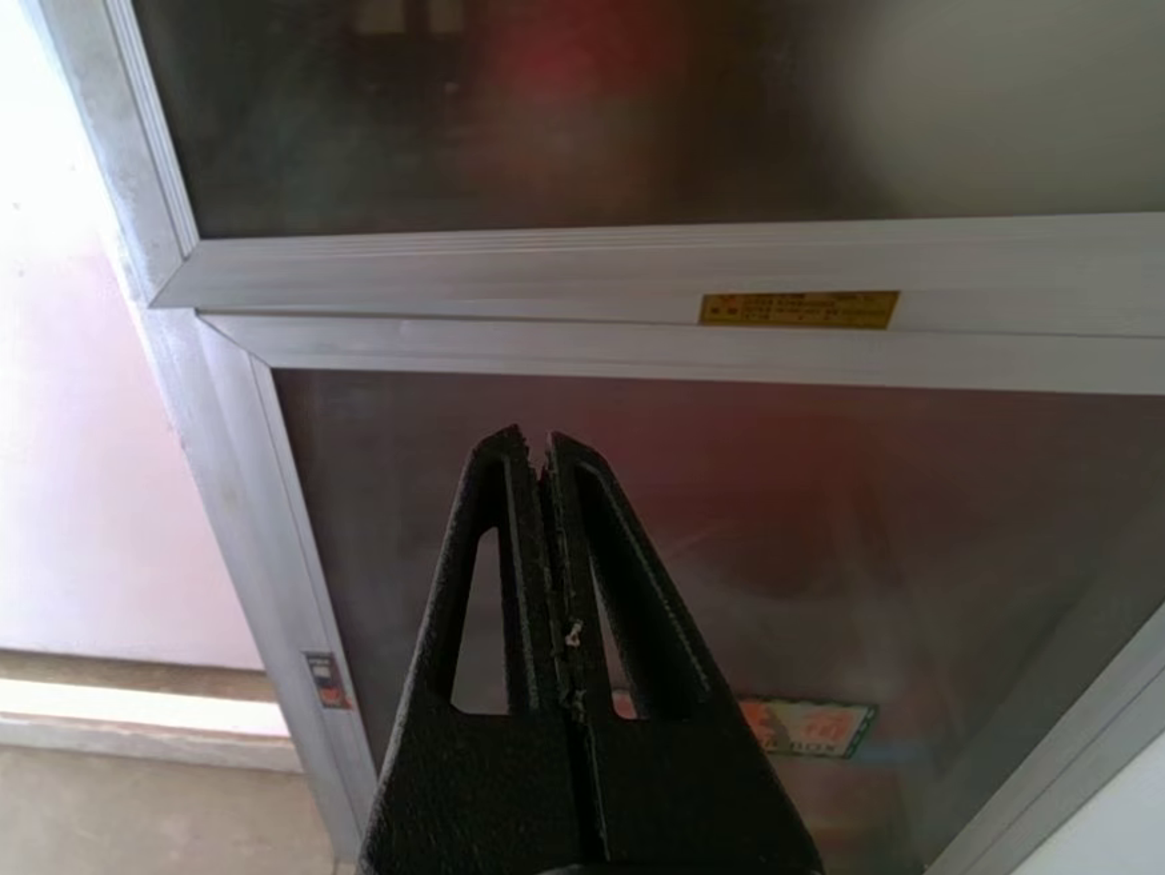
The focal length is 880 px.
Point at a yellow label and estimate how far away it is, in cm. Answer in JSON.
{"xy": [797, 310], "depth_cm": 41.2}
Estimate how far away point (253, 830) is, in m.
1.216
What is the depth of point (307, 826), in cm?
121.4
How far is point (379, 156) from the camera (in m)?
0.398
